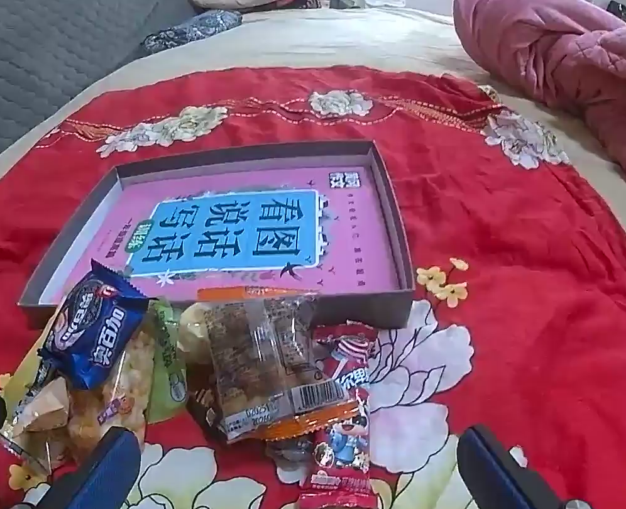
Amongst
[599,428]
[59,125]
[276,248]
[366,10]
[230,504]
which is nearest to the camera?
[230,504]

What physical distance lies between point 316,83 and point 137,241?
43.4cm

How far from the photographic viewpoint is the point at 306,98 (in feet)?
1.849

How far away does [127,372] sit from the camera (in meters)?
0.196

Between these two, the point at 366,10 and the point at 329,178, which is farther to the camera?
the point at 366,10

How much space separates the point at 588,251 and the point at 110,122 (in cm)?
72.2

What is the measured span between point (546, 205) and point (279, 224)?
11.12 inches

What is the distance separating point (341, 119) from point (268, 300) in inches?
14.54

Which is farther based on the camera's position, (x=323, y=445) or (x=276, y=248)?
(x=276, y=248)

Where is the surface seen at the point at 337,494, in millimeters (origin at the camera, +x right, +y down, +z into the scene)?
(12, 112, 156)

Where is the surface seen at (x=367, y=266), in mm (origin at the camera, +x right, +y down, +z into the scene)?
(41, 8, 290)

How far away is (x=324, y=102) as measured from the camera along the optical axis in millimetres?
540

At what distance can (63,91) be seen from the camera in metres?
0.834

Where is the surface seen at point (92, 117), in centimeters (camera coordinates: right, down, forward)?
(-41.5, -28.2, 62.4)

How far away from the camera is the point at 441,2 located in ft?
7.318

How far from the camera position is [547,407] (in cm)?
19.4

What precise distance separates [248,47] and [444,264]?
3.026 feet

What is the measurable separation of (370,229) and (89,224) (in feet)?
0.921

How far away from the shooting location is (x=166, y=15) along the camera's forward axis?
1324 millimetres

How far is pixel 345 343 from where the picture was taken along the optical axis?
220 mm

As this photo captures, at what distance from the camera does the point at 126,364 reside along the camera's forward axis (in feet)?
0.648

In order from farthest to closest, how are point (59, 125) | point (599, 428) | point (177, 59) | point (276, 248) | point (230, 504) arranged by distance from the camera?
point (177, 59) → point (59, 125) → point (276, 248) → point (599, 428) → point (230, 504)

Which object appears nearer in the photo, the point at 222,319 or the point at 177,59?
the point at 222,319
